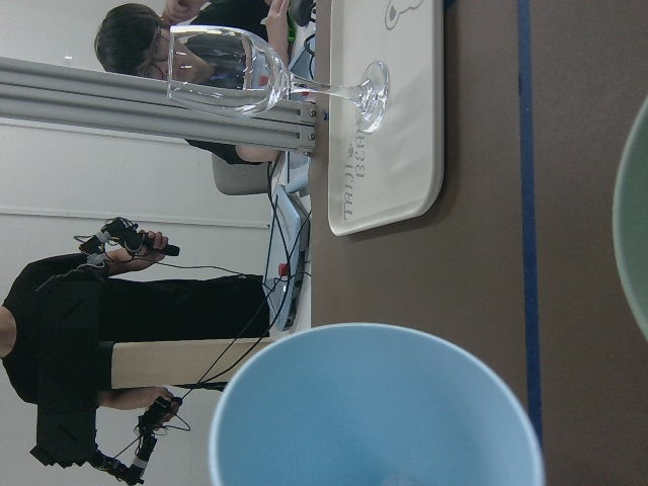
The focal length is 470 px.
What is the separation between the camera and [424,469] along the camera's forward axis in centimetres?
18.5

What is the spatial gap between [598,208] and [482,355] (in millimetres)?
122

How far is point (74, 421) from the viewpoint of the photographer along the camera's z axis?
1.047m

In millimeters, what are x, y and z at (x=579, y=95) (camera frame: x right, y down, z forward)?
(131, -77, 241)

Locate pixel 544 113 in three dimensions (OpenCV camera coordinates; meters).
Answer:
(0.123, -0.074, 0.263)

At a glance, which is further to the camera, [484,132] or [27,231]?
[27,231]

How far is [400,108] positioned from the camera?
1.369 ft

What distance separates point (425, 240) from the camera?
1.224 feet

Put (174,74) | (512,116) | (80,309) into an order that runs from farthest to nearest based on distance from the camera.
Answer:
(80,309)
(174,74)
(512,116)

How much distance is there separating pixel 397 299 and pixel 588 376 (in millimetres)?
196

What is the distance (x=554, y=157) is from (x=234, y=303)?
143.0cm

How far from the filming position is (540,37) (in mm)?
268

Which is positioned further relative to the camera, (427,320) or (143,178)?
(143,178)

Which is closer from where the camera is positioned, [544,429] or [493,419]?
[493,419]

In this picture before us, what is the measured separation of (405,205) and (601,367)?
208mm

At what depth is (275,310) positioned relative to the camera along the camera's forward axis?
1122mm

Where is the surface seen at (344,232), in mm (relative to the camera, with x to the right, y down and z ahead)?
(21, -14, 496)

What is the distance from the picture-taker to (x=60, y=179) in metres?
2.226

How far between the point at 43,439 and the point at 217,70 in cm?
99.4

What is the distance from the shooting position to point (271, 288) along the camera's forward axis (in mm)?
1160

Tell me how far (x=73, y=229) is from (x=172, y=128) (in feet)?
6.347

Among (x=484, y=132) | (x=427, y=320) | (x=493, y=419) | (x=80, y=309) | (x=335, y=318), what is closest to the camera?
(x=493, y=419)

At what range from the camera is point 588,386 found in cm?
23.0
